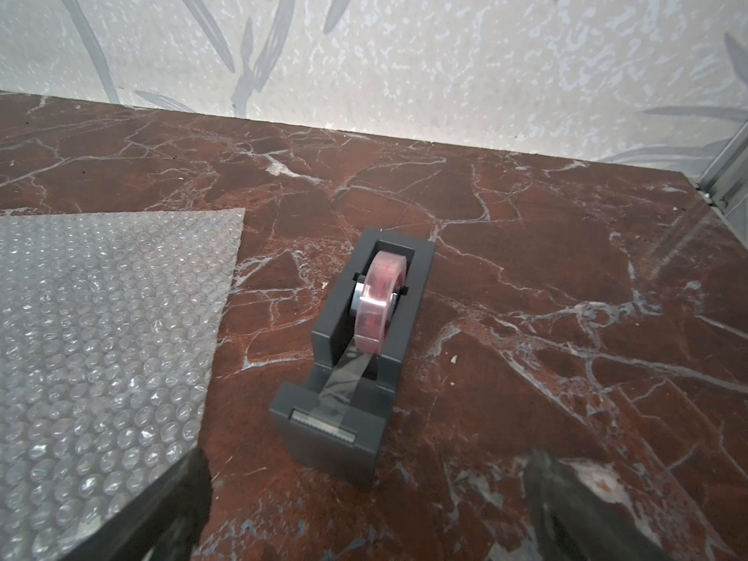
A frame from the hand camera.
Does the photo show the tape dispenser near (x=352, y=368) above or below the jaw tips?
The tape dispenser near (x=352, y=368) appears above the jaw tips in the photo.
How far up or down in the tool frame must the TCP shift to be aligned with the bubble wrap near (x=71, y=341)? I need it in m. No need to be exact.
You'd move 0.03 metres down.
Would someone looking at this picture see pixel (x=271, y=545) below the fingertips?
Yes.
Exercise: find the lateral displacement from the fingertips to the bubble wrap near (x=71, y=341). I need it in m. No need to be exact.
From here, 0.19 metres left.
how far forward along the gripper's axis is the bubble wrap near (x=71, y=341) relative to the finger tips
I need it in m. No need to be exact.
0.10 metres in the pointing direction.
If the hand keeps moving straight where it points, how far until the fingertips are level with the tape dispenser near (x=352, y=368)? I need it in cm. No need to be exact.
Still 4 centimetres.
